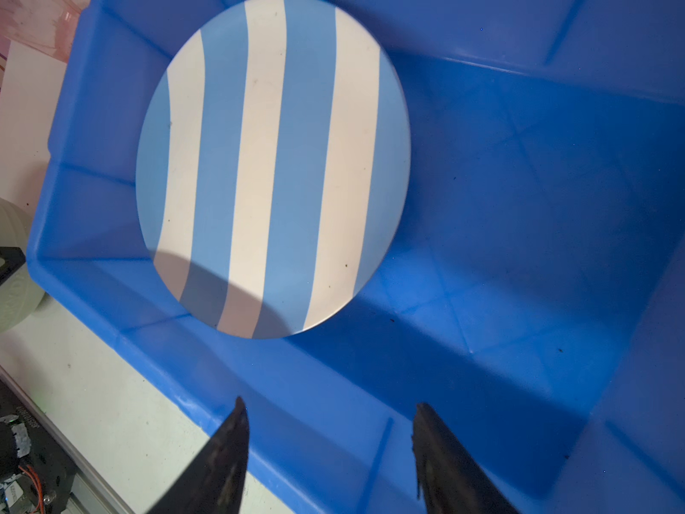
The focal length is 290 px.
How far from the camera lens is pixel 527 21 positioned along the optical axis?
143 millimetres

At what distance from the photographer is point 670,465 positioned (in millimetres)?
115

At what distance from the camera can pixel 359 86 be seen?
0.164m

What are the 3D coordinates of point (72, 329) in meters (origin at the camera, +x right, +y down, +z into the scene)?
(-0.313, 0.079, 0.321)

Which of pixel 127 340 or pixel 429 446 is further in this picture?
pixel 127 340

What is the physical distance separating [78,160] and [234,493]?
0.728ft

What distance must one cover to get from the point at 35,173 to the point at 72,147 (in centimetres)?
27.7

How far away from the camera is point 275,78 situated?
0.182 m

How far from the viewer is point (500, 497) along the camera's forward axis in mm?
62

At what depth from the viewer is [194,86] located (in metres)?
0.199

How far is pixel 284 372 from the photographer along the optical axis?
0.185m

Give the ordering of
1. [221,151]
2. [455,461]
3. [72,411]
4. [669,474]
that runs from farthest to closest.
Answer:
[72,411] → [221,151] → [669,474] → [455,461]

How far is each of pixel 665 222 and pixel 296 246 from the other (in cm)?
19.8

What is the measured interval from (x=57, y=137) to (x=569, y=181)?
12.42 inches

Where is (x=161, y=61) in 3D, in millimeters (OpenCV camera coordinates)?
(-135, -136, 208)

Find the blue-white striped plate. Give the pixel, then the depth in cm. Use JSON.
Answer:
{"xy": [270, 169], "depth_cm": 18.5}

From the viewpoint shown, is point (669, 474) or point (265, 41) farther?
point (265, 41)

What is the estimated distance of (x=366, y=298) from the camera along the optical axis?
0.205 metres
